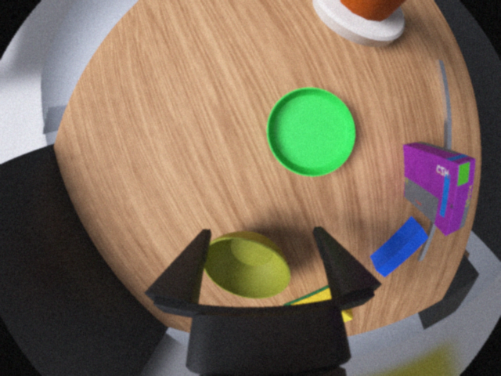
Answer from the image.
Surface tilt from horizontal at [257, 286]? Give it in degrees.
64 deg.

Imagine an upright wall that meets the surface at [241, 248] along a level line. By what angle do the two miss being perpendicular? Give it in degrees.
0 deg.

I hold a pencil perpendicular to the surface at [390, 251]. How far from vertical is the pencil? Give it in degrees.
90 deg.

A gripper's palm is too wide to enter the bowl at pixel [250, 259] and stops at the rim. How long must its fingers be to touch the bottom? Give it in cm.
3.6 centimeters.

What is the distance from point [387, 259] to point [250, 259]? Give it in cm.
16.2 centimeters.

